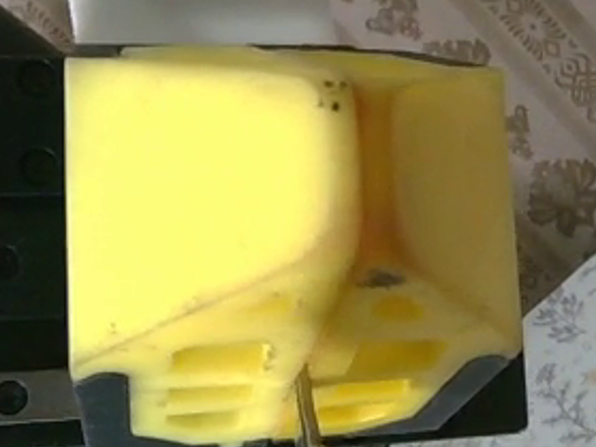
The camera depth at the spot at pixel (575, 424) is 19 inches.
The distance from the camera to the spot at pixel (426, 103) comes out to 3 inches.
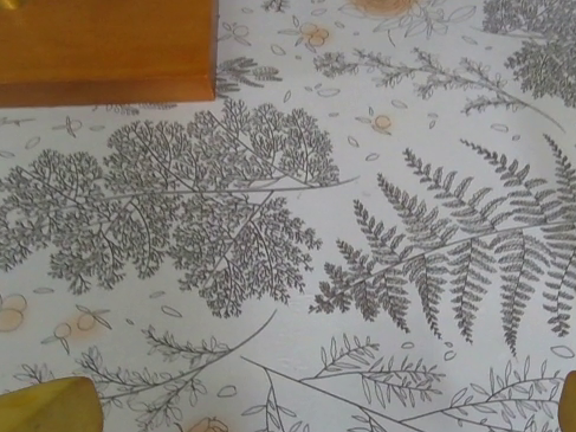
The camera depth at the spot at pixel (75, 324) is 7 inches.
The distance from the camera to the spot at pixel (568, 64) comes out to 10 inches.
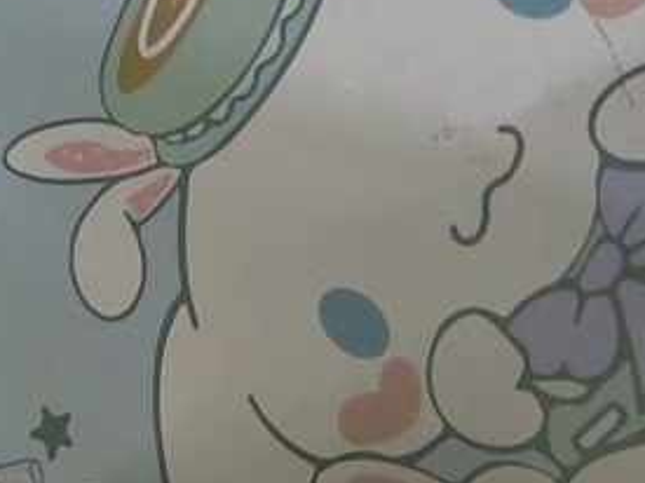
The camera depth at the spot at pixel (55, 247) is 4 inches.
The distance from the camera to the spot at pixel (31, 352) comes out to 4 inches.
